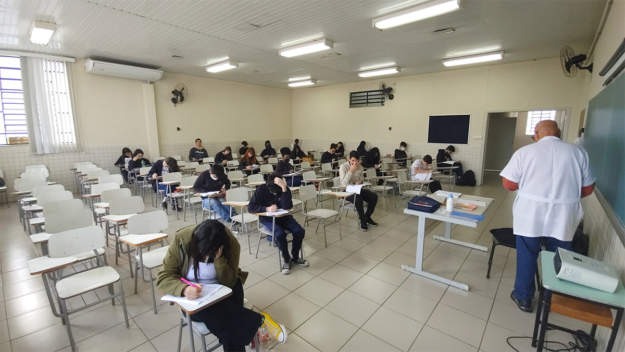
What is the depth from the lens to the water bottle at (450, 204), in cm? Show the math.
Opposite edges: (450, 193), (449, 212)
Actual size parallel to the image plane ≈ 20.0 cm
Apparent size = √((450 − 449)² + (212 − 193)²) = 19 px
Focal length ≈ 280 px
Depth = focal length × actual size ÷ apparent size = 280 × 20.0 ÷ 19 = 294.7 cm
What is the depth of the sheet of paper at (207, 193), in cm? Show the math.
Opposite edges: (197, 194), (220, 192)
Actual size parallel to the image plane ≈ 35.1 cm
Apparent size = √((220 − 197)² + (194 − 192)²) = 23 px
Depth = focal length × actual size ÷ apparent size = 280 × 35.1 ÷ 23 = 427.3 cm
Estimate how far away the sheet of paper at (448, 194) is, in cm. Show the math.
Opposite edges: (435, 192), (460, 196)
Actual size parallel to the image plane ≈ 35.0 cm
Apparent size = √((460 − 435)² + (196 − 192)²) = 25 px
Depth = focal length × actual size ÷ apparent size = 280 × 35.0 ÷ 25 = 392.0 cm
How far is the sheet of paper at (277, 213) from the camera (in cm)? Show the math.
Opposite edges: (265, 214), (289, 211)
Actual size parallel to the image plane ≈ 27.7 cm
Apparent size = √((289 − 265)² + (214 − 211)²) = 24 px
Depth = focal length × actual size ÷ apparent size = 280 × 27.7 ÷ 24 = 323.2 cm
